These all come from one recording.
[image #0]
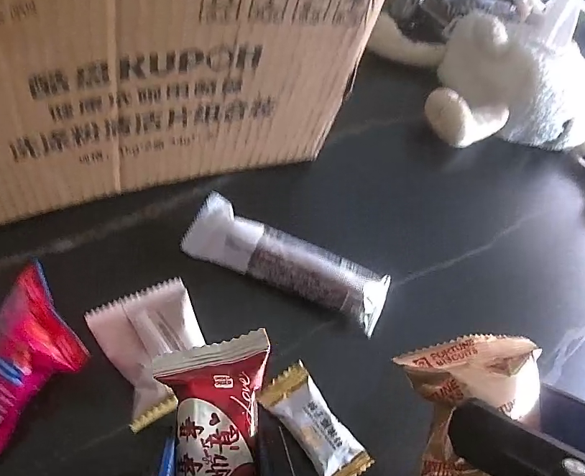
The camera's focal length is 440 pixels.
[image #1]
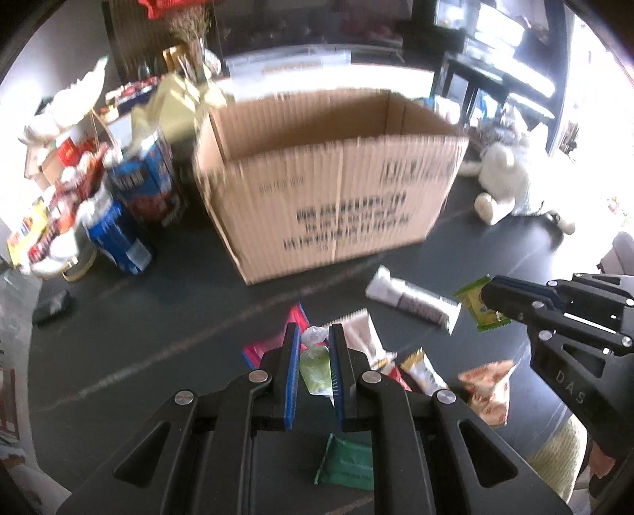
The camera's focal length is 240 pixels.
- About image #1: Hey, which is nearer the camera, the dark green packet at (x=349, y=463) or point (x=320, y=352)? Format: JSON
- {"answer": "point (x=320, y=352)"}
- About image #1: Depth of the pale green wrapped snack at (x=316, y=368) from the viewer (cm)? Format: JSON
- {"answer_cm": 11.4}
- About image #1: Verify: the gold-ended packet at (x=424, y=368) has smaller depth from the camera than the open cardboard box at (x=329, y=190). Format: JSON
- {"answer": false}
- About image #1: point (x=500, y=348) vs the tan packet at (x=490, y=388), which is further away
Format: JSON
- {"answer": "point (x=500, y=348)"}
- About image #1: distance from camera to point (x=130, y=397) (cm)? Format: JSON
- {"answer_cm": 19.8}
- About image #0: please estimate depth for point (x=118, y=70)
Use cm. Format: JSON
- {"answer_cm": 16.9}
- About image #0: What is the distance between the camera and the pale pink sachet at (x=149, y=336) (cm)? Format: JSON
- {"answer_cm": 18.0}
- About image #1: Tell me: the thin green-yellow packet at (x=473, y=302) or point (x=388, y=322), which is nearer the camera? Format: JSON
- {"answer": "thin green-yellow packet at (x=473, y=302)"}
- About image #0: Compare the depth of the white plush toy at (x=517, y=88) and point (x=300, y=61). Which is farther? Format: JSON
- {"answer": "white plush toy at (x=517, y=88)"}
